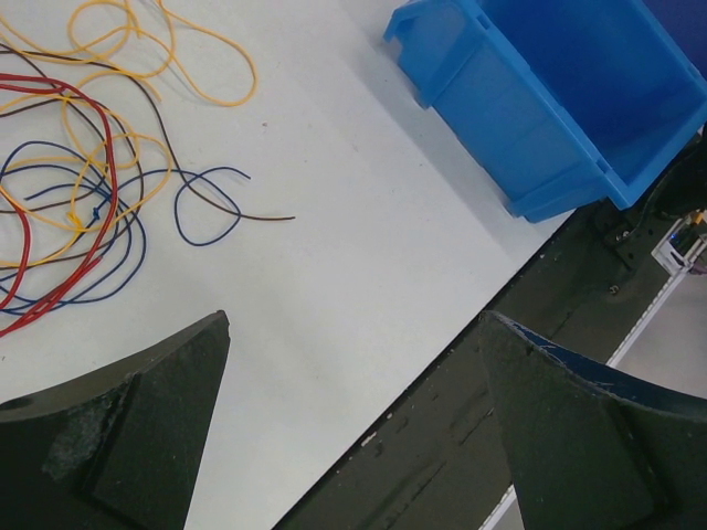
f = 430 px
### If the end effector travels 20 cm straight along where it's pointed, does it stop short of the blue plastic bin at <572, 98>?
yes

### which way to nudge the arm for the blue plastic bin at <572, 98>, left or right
right

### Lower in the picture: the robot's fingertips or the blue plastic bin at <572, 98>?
the robot's fingertips

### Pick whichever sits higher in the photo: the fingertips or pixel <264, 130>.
pixel <264, 130>

